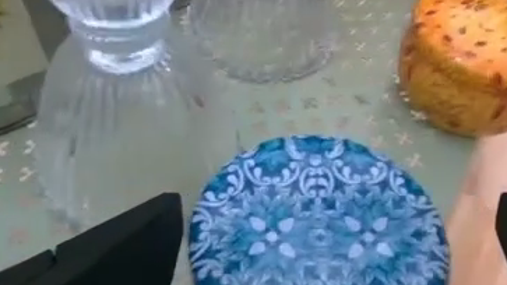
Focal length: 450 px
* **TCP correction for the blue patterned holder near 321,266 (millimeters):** 5 to the left; 12 down
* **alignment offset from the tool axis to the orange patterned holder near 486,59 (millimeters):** 57 to the right; 26 up
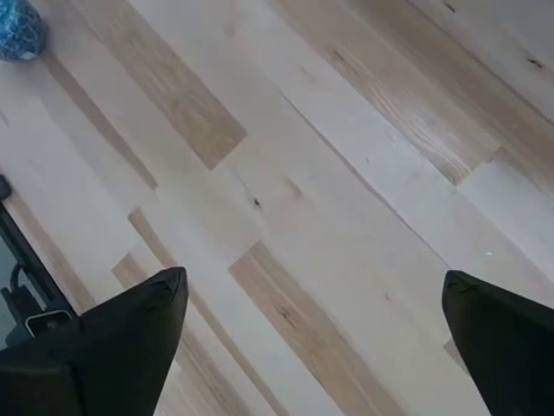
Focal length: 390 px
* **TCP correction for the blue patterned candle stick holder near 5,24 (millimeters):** 268 to the left; 99 up
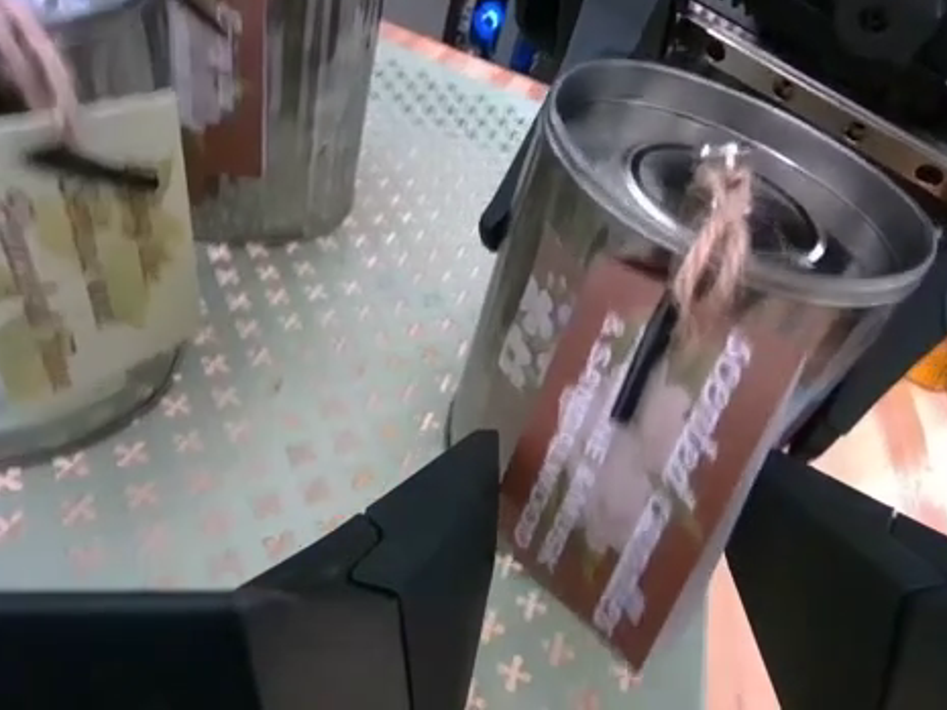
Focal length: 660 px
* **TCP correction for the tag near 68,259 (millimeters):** 82 to the left; 35 up
